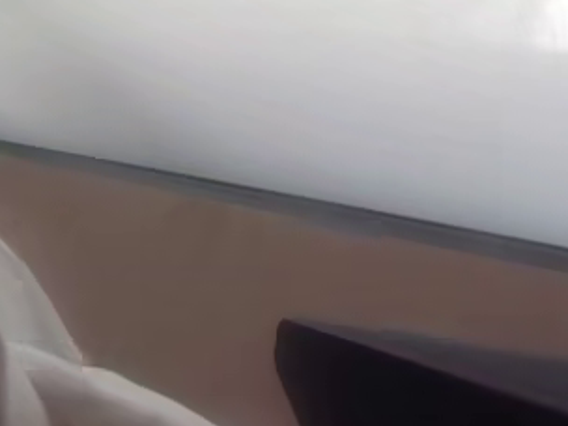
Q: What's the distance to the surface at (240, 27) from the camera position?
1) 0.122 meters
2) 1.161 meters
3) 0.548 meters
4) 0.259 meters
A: 3
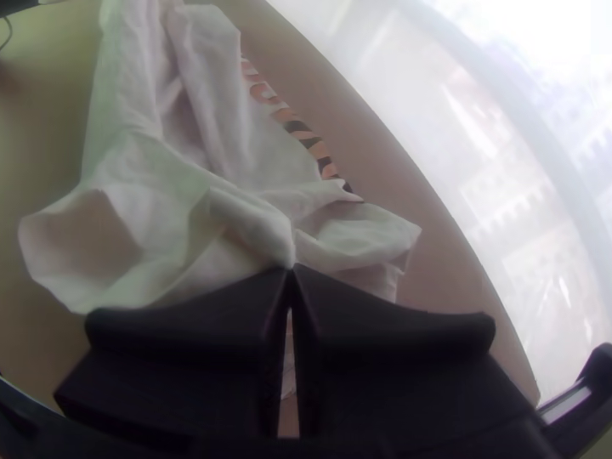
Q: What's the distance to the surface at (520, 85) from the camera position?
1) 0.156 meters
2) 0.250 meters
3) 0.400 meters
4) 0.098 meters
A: 3
